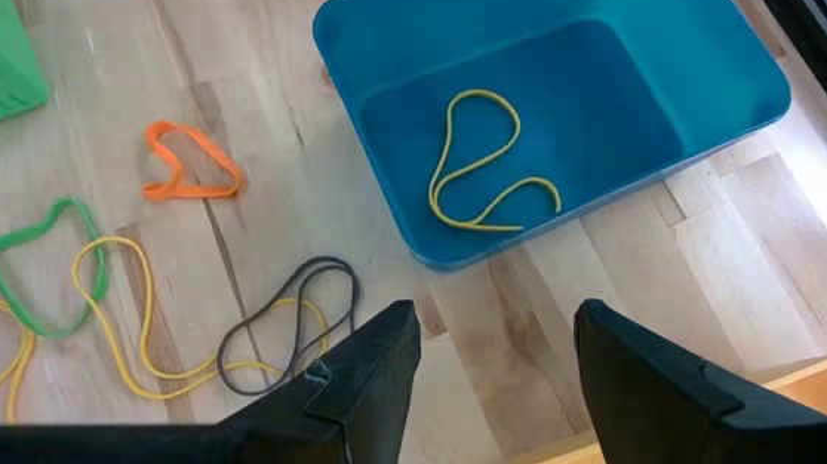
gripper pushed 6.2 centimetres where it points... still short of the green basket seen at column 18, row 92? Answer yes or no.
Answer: Yes
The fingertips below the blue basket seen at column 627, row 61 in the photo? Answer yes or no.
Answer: Yes.
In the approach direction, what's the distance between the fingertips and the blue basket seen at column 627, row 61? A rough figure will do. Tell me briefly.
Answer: About 21 centimetres.
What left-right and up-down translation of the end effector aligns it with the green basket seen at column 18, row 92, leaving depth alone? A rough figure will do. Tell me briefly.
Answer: 22 centimetres left and 4 centimetres up, roughly.
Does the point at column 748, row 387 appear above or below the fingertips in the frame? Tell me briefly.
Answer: The point at column 748, row 387 appears below the fingertips in the frame.
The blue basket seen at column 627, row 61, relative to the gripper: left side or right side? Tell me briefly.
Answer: Should be right.
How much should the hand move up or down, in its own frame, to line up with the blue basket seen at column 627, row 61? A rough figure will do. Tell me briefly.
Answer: Approximately 6 centimetres up.
